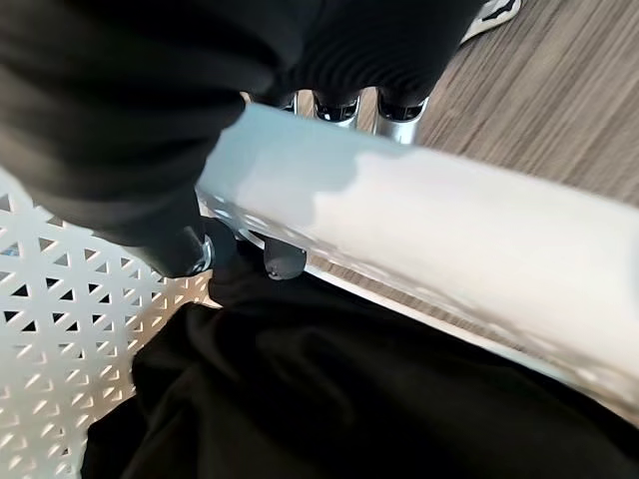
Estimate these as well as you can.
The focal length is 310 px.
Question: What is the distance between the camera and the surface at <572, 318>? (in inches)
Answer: 2.4 inches

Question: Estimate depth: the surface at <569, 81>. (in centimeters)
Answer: 60.4 centimeters

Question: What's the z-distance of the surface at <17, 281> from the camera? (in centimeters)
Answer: 15.5 centimeters

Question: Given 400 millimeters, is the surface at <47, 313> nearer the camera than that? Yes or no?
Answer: yes

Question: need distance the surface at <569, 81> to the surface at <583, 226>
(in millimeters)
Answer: 778 millimeters

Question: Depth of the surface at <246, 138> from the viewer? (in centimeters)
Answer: 7.9 centimeters

